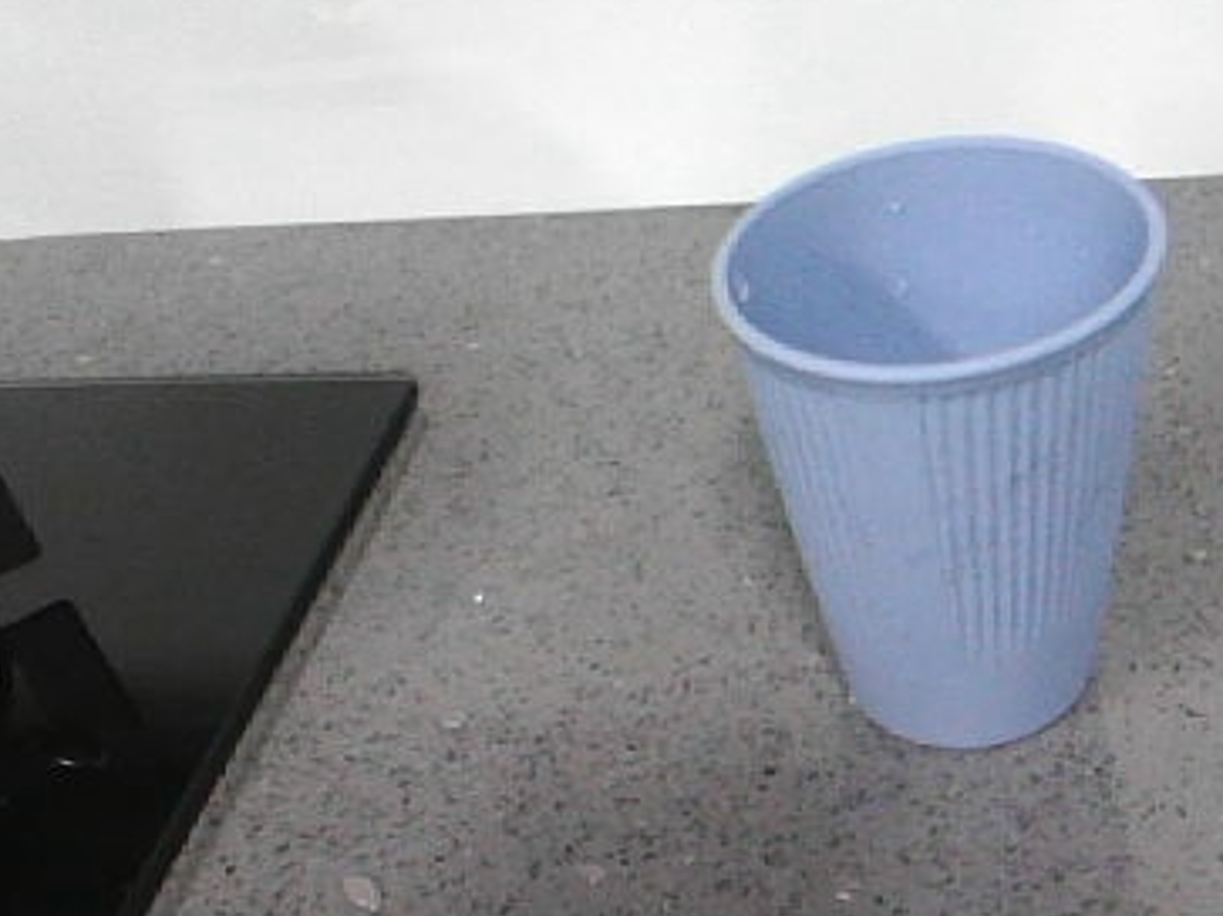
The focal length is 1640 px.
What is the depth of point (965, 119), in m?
0.527
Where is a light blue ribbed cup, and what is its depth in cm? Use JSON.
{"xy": [931, 301], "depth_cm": 34.3}
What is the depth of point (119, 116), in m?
0.564
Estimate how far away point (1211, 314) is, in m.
0.457
